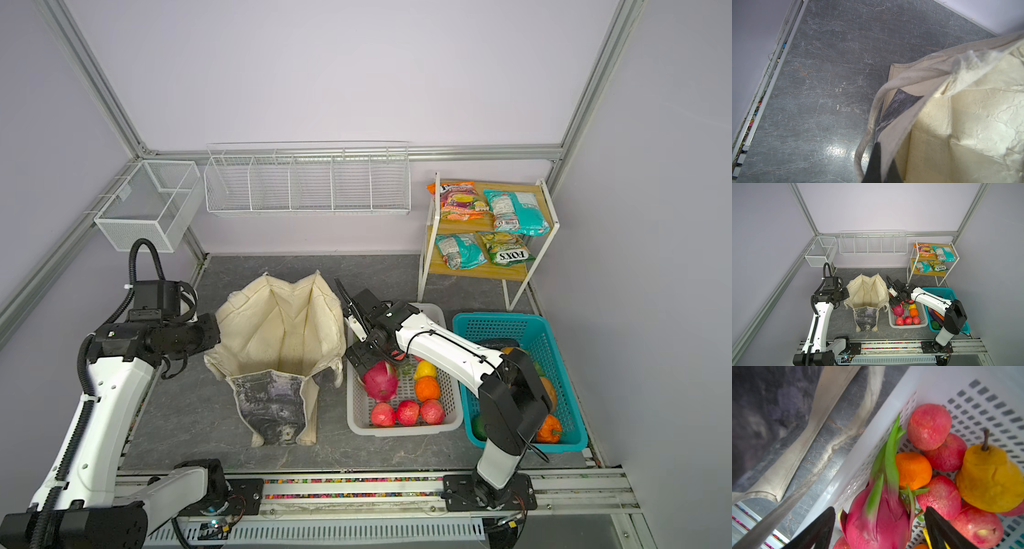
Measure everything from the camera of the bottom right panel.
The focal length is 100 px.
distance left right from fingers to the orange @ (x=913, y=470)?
4.7 centimetres right or so.
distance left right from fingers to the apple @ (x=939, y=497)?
8.2 centimetres right or so.
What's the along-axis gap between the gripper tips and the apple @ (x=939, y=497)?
3.7 centimetres forward.
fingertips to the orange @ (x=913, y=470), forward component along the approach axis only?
About 4.9 centimetres, forward only.
